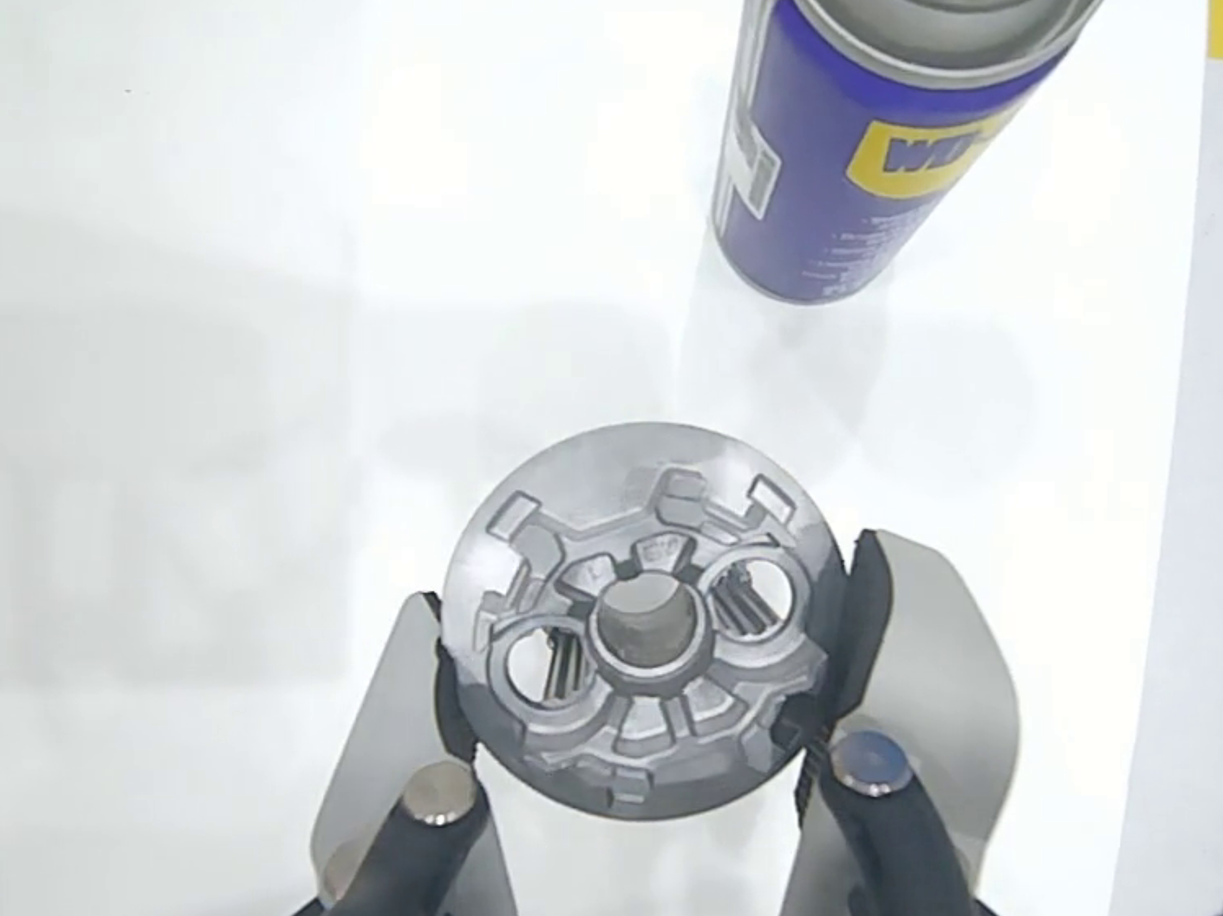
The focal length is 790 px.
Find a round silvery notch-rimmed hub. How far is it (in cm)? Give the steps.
Pixel: (635, 555)
Endpoints: (574, 808), (700, 430)
Span in the image = sqrt((700 - 574)^2 + (808 - 430)^2) = 398 px
Physical span ≈ 5.3 cm
Depth = focal length * physical span / span in the image = 790 * 5.3 / 398 = 10.5 cm
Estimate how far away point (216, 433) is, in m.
0.189
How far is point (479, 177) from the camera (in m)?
0.182
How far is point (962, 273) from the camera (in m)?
0.182
